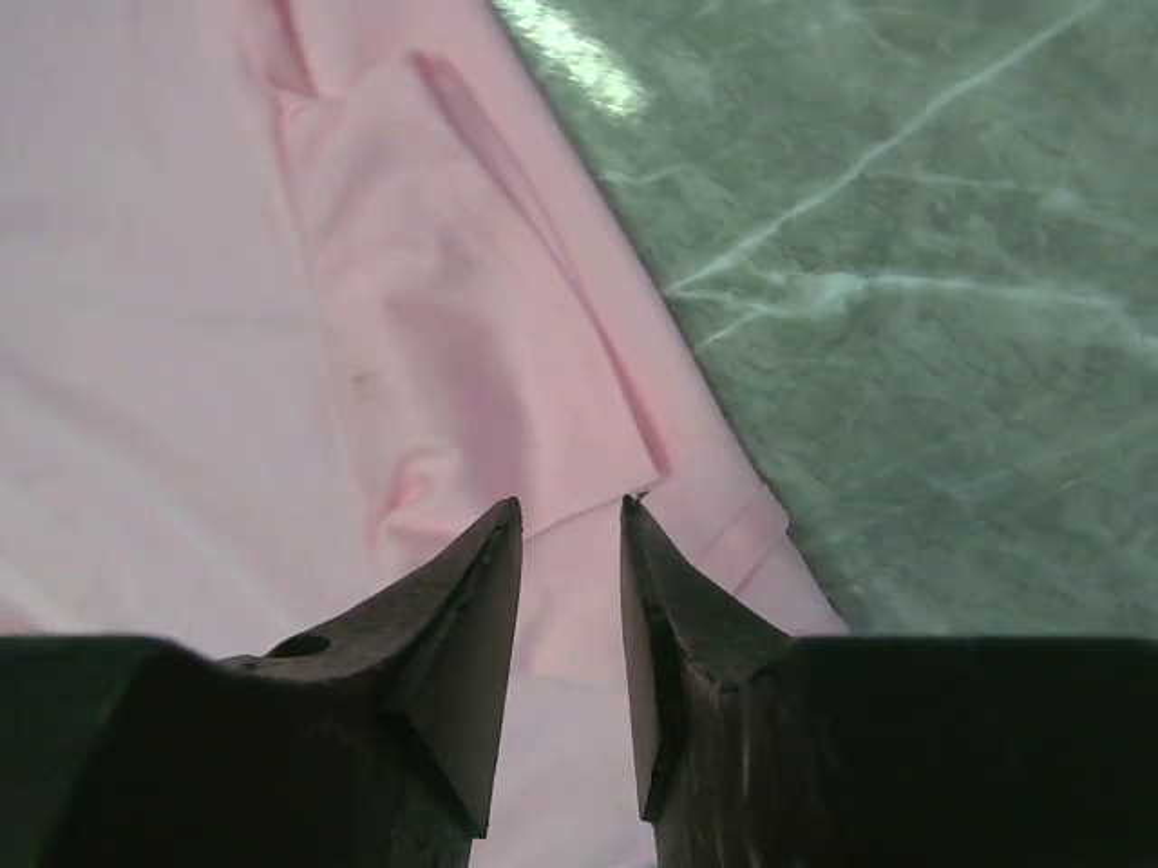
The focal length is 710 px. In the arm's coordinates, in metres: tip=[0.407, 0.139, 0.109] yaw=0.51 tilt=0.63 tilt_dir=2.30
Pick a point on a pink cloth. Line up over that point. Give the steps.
Pink cloth: at (328, 299)
Where the gripper would land: (626, 410)
Error right in the image ≈ -0.104 m
Error up in the image ≈ 0.037 m
Image right, in the arm's axes = (cos(yaw), sin(yaw)) = (cos(0.51), sin(0.51)) = (0.873, 0.488)
Image up, in the arm's axes = (-sin(yaw), cos(yaw)) = (-0.488, 0.873)
Move = error right × image right + error up × image up = -0.104 × (0.873, 0.488) + 0.037 × (-0.488, 0.873) = (-0.109, -0.018) m
Target = tip + move = (0.407, 0.139) + (-0.109, -0.018) = (0.298, 0.121) m
Length of the move = √((-0.109)² + (-0.018)²) = 0.110 m
Lined up before moving (within 0.02 m)? 0.110 ≥ 0.02, so no
